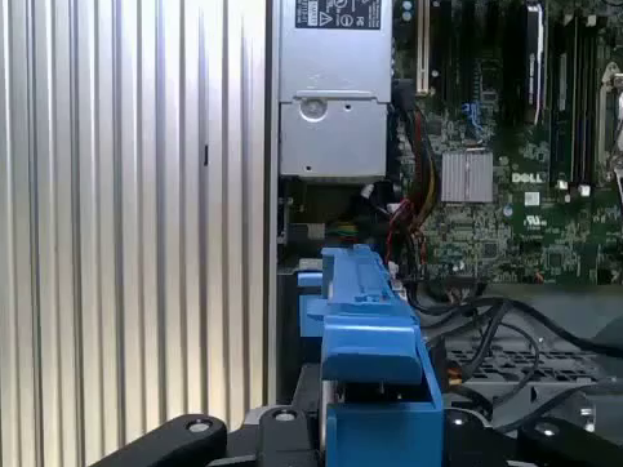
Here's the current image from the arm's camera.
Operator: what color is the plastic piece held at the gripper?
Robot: blue
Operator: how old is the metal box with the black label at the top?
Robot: Can't tell its age from this photo.
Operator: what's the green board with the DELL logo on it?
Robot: a computer motherboard
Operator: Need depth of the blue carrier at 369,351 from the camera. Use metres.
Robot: About 0.107 m.
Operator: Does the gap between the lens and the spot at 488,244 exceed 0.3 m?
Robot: Yep.
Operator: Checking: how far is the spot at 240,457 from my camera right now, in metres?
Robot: About 0.109 m.
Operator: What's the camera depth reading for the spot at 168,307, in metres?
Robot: About 0.477 m.
